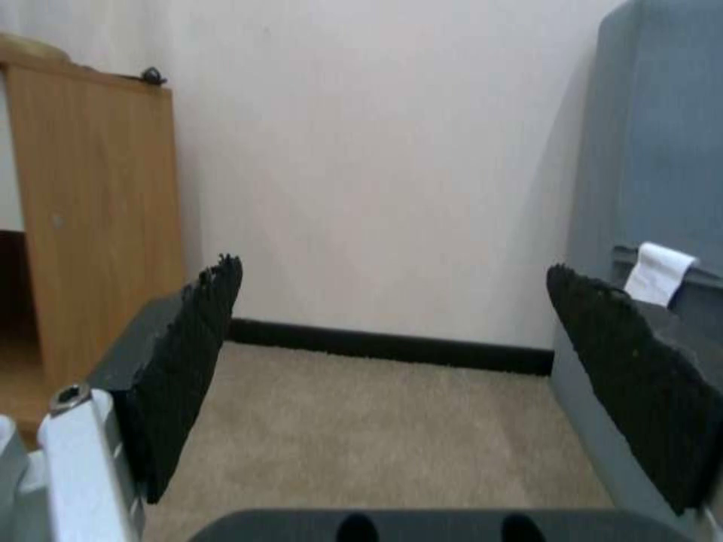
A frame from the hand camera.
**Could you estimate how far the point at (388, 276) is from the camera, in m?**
0.826 m

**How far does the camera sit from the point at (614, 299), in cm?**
9.6 cm

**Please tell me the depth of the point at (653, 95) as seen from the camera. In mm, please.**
561 mm

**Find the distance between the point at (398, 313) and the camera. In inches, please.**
33.1 in

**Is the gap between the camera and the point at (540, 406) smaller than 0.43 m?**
No

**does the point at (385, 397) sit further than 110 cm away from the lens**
No

